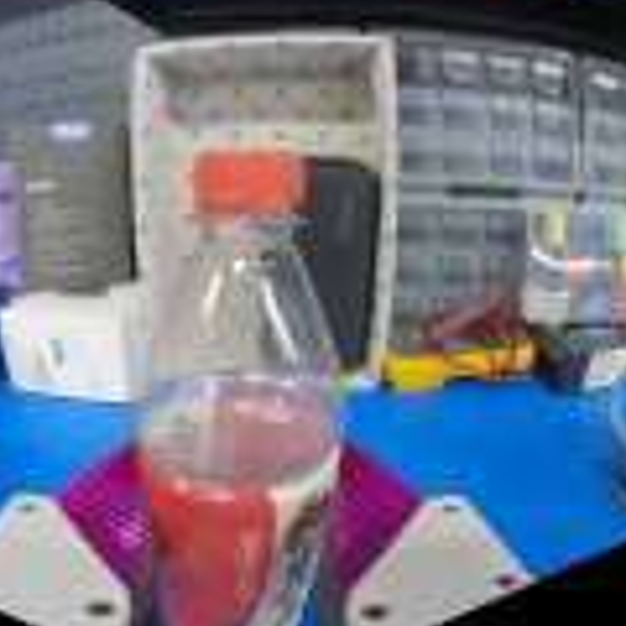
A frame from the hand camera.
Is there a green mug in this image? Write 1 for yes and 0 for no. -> 0
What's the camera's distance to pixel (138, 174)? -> ~394 mm
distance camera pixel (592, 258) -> ~464 mm
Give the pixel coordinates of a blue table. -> (487, 466)
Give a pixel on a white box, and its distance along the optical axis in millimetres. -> (80, 336), 393 mm
